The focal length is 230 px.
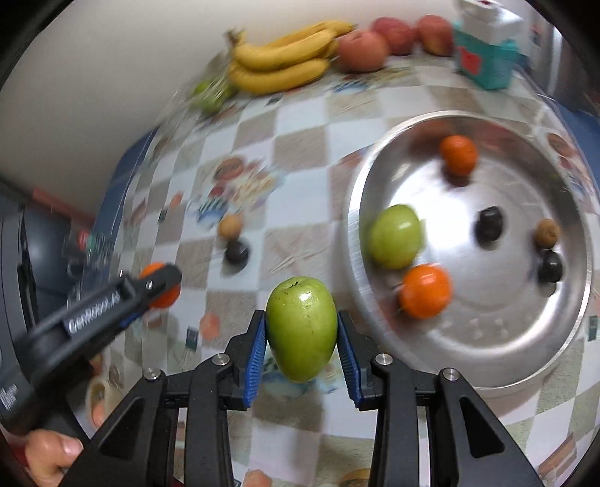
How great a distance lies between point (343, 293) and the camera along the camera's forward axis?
176 mm

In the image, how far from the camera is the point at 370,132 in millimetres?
204

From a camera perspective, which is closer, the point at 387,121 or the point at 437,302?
the point at 437,302

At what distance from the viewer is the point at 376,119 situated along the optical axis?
0.206 m

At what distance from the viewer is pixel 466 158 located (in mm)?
137

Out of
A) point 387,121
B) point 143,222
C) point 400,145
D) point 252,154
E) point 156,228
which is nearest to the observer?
point 400,145

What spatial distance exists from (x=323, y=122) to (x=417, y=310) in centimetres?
21.8

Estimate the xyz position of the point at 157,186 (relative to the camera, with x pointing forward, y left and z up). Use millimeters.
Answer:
(336, 248, 125)

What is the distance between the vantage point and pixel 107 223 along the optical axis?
0.426m

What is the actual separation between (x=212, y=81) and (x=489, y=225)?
0.510 meters

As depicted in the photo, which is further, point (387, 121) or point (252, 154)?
point (252, 154)

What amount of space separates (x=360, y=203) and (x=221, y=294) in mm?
156

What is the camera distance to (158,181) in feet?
1.111

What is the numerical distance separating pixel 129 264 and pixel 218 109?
0.312 metres

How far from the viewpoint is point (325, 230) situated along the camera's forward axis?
19.7 cm

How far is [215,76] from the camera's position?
1.119 feet

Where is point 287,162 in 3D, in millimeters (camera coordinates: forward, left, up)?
(233, 12, 103)

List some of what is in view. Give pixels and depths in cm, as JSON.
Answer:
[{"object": "green fruit", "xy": [395, 236], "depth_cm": 14.0}, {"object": "round steel tray", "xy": [469, 356], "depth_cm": 12.2}]
